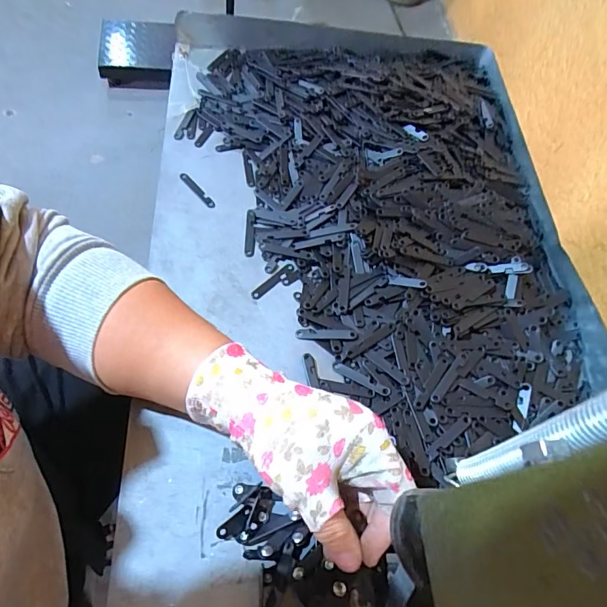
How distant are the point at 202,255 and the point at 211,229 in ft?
0.103

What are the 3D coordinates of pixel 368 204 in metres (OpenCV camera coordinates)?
(0.063, -0.097, 0.444)

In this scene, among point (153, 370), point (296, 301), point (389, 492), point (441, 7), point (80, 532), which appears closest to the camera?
point (389, 492)

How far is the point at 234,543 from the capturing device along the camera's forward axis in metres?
0.294

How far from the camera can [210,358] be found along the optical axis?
0.264 m

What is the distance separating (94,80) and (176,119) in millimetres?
1428

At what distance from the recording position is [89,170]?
1.650 meters

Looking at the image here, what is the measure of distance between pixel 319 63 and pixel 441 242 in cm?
29.8

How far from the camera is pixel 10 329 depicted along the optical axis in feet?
0.933

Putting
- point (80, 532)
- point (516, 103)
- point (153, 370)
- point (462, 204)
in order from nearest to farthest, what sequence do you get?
point (153, 370), point (462, 204), point (80, 532), point (516, 103)

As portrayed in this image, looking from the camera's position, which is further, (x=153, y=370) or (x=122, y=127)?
(x=122, y=127)

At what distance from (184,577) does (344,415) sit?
158 mm

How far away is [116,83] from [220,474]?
1.727 meters

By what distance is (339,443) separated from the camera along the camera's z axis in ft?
0.789

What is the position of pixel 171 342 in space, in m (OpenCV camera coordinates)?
(-0.083, 0.025, 0.269)

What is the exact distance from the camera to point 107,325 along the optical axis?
274 mm

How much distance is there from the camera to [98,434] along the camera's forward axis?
48.4 centimetres

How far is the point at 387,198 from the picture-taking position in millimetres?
444

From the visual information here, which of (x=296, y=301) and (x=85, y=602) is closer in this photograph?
(x=296, y=301)

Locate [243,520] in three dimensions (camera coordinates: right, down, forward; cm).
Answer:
(-4.2, 15.0, 29.6)

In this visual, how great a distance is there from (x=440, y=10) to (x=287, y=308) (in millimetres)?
2288

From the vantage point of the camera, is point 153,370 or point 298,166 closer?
point 153,370

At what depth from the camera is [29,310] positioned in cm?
28.6
